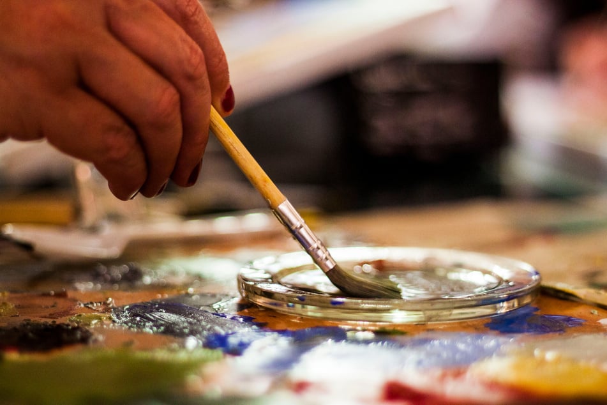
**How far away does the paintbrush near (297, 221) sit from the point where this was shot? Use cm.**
34.4

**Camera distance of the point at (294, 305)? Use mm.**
329

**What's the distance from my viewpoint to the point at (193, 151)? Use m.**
0.339

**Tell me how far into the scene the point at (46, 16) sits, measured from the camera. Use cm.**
30.9

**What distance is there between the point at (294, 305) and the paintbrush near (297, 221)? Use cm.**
3.1

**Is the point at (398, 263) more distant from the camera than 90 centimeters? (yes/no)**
no

